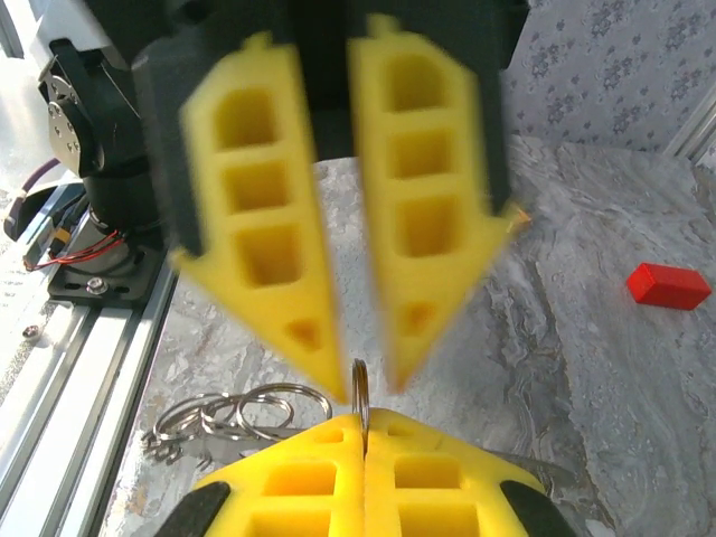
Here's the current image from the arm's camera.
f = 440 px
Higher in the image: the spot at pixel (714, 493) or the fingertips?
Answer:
the fingertips
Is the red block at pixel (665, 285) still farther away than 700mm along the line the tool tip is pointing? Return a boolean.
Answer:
false
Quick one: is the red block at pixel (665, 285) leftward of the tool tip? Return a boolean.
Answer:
false
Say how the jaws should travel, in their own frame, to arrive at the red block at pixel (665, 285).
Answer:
right 289mm, down 117mm, forward 293mm
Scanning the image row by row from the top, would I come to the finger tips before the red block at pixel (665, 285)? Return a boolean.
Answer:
false
